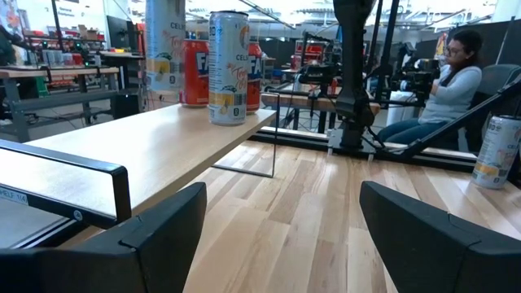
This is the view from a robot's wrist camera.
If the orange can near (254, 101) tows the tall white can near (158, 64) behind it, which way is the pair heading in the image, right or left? right
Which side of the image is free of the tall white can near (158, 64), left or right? right
